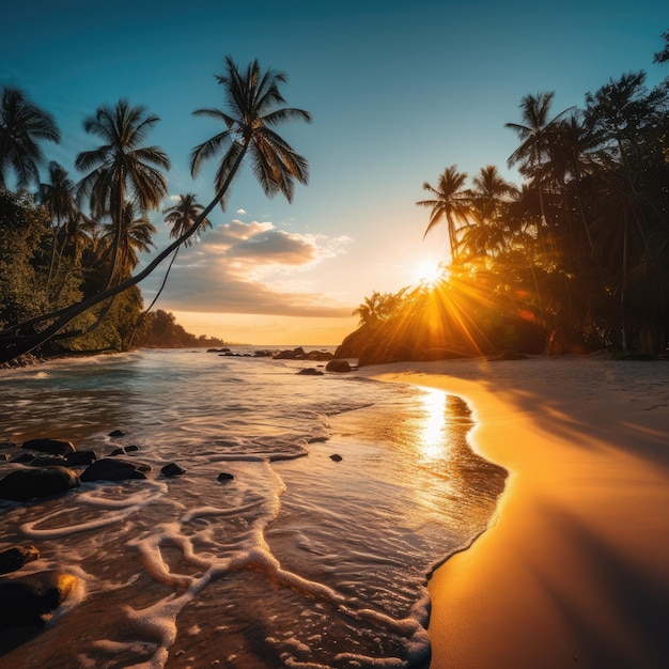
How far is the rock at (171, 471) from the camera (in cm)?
519.1
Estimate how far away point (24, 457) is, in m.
5.97
